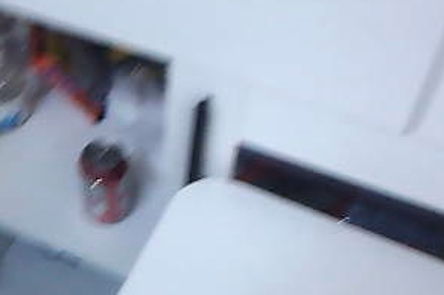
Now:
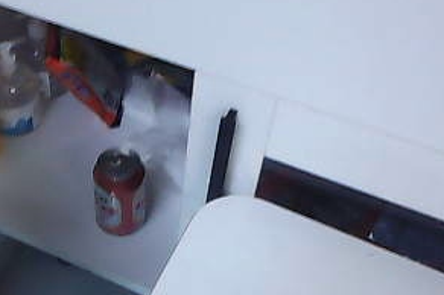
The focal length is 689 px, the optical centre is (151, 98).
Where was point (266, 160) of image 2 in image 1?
[243, 146]
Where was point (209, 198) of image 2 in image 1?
[186, 182]
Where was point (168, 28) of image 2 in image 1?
[143, 21]
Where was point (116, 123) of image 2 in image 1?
[101, 117]
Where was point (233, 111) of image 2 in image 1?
[208, 98]
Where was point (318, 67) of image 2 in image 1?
[282, 56]
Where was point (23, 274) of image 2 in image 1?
[13, 266]
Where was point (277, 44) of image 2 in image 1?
[244, 35]
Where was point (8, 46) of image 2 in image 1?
out of view
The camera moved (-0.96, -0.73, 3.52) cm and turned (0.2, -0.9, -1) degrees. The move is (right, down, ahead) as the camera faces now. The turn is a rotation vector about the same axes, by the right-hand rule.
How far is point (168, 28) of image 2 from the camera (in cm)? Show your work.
In image 1: (143, 21)
Lens distortion: small
Without the rotation = (143, 21) rotated by (-0.2, 0.9, 1) degrees = (155, 23)
Shift in x = 155 - 168 = -13 px
Pixels from centre = 155 - 151 = 4 px
Depth = (focal length · move right - pixels from centre · move ahead) / shift = (689 · (-0.96) - 4 · 3.52) / (-13) = (-661.44 - 14.08) / (-13) = -675.52 / (-13) = 52.0 cm
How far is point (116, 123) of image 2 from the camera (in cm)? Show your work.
In image 1: (101, 117)
Lens distortion: small
Without the rotation = (101, 117) rotated by (-0.2, 0.9, 1) degrees = (112, 119)
Shift in x = 112 - 116 = -4 px, too small to triangulate
Estimated depth ≈ 106.3 cm
